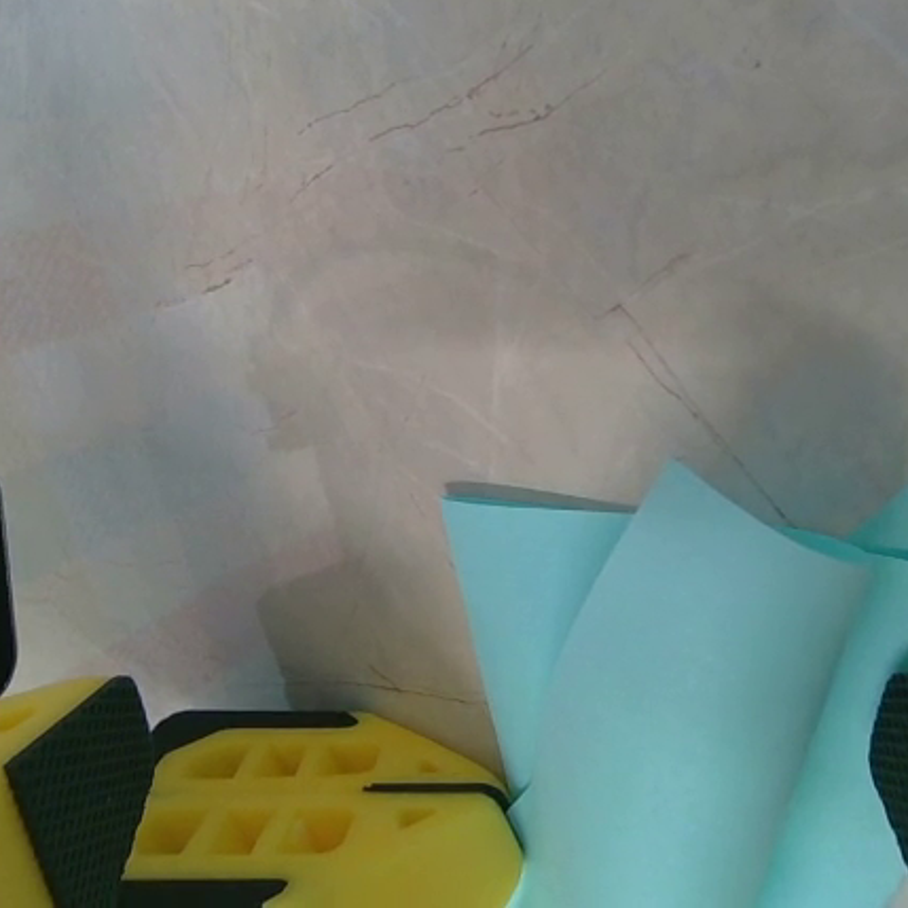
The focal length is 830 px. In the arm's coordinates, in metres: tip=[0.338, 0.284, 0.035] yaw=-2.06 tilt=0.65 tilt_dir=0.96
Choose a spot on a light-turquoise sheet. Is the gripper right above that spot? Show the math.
Light-turquoise sheet: at (686, 659)
Where the gripper would land: (622, 611)
Error right in the picture ≈ 0.010 m
Error up in the picture ≈ -0.002 m
Picture right, in the arm's axes = (cos(yaw), sin(yaw)) = (cos(-2.06), sin(-2.06)) = (-0.470, -0.883)
Picture up, in the arm's axes = (-sin(yaw), cos(yaw)) = (0.883, -0.470)
Move = error right × picture right + error up × picture up = 0.010 × (-0.470, -0.883) + (-0.002) × (0.883, -0.470) = (-0.006, -0.008) m
New position = tip + move = (0.338, 0.284) + (-0.006, -0.008) = (0.332, 0.276) m
Distance to move = √((-0.006)² + (-0.008)²) = 0.010 m
Lined up (within 0.02 m)? 0.010 < 0.02, so yes
